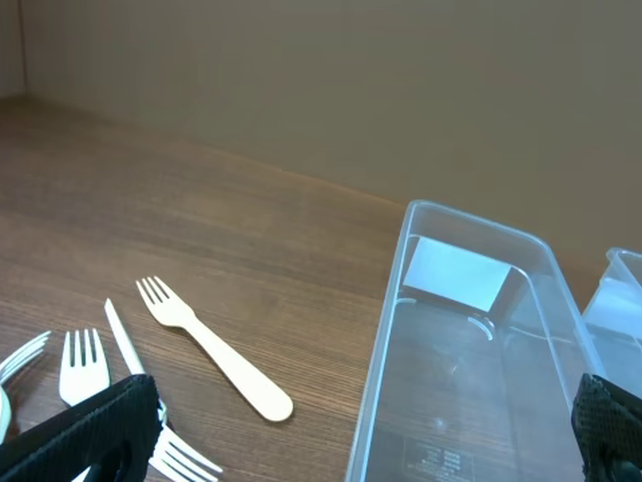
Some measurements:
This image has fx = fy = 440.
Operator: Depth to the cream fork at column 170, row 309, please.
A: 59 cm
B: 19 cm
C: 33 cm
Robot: C
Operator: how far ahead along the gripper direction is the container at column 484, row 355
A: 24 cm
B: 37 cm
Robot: A
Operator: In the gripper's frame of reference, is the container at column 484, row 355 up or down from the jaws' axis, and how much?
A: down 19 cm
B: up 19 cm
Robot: A
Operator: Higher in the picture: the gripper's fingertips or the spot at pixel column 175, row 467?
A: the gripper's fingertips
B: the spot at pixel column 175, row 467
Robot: A
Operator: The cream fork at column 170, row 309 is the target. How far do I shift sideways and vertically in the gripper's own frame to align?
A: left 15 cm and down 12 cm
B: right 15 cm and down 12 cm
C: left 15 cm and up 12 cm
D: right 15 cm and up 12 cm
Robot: A
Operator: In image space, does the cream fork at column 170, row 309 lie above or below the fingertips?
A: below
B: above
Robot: B
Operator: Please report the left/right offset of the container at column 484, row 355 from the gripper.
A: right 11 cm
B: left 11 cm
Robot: A
